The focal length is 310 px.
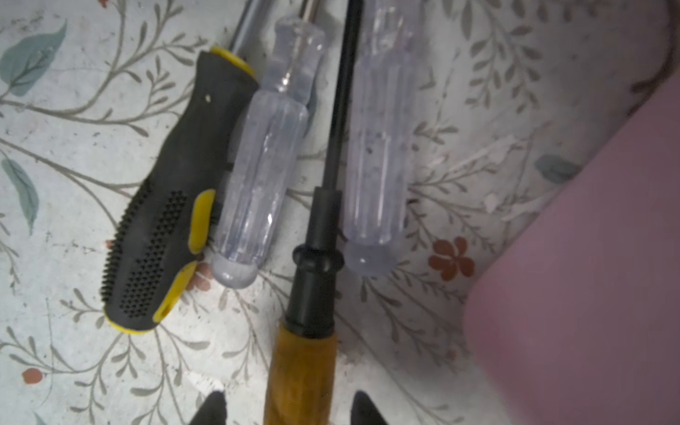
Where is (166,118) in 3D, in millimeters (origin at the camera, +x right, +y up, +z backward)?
(-58, 30, -99)

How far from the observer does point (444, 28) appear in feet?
0.321

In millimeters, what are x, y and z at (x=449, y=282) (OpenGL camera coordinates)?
(35, -22, -109)

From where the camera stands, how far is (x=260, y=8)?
93 millimetres

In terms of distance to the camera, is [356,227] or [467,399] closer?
[356,227]

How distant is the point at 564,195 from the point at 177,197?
0.363ft

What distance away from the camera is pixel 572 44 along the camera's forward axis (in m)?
0.100

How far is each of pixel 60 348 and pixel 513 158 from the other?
0.589 ft

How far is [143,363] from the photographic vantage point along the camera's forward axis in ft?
0.368

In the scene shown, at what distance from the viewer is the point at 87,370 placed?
112 mm

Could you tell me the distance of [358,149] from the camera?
3.55 inches

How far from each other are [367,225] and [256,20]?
0.065 meters

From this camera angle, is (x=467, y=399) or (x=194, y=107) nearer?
(x=194, y=107)

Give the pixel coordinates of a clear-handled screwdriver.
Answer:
[264,171]

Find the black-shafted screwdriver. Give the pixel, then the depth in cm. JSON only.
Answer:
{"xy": [298, 409], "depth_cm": 9.3}

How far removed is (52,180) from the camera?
101 mm

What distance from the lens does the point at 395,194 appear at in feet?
0.300

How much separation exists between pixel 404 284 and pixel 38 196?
0.448ft
